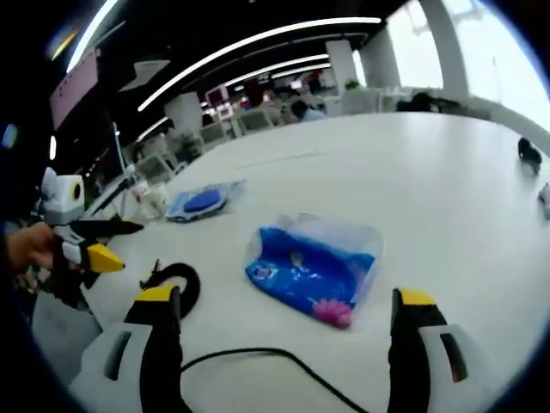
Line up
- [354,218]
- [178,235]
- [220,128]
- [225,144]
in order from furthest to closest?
[220,128] > [225,144] > [178,235] > [354,218]

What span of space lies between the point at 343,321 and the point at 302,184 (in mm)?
278

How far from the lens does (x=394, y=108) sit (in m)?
2.117

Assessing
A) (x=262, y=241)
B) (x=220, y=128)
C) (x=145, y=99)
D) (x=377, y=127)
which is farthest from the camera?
(x=145, y=99)

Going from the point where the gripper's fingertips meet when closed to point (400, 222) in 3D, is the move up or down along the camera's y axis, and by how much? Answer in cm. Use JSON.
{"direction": "up", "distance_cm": 3.8}

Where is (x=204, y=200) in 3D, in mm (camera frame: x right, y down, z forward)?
(-184, -20, 399)

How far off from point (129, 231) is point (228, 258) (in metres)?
0.182

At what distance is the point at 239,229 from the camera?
296mm

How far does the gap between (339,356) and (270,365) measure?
60 mm

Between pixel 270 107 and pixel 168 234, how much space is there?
2.285 meters

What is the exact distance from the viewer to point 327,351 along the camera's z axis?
0.118m

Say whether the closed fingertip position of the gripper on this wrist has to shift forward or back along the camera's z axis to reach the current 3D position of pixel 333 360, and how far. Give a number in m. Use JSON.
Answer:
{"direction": "back", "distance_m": 0.019}

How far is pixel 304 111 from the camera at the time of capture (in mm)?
2260

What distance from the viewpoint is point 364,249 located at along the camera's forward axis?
0.499ft

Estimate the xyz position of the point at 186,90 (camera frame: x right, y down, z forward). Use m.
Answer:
(-2.932, -3.586, 4.077)

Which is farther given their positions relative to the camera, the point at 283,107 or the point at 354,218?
the point at 283,107

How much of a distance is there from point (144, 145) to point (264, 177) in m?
5.267

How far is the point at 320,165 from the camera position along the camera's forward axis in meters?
0.416

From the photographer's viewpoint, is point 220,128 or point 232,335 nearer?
point 232,335

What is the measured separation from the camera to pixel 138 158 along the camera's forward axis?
364.3 cm

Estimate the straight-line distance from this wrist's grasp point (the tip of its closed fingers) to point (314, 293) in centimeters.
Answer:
4.3

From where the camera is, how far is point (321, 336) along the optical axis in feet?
0.430

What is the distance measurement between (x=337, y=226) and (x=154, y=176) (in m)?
2.427

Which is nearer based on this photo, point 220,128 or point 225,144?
point 225,144

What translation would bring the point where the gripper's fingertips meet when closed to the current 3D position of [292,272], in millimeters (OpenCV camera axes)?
(-1, 12, 59)

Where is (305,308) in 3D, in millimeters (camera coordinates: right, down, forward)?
(21, 92, 152)

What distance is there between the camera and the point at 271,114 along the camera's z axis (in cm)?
218.6
